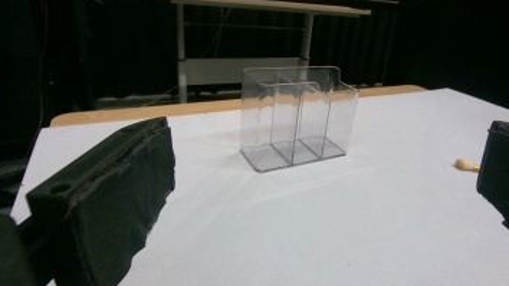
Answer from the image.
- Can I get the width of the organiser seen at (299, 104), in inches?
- 5.2 inches
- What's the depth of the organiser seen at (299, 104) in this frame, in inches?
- 13.1 inches
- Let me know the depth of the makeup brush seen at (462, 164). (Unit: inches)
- 15.8 inches
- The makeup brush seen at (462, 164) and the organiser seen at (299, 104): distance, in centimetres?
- 23.4 centimetres
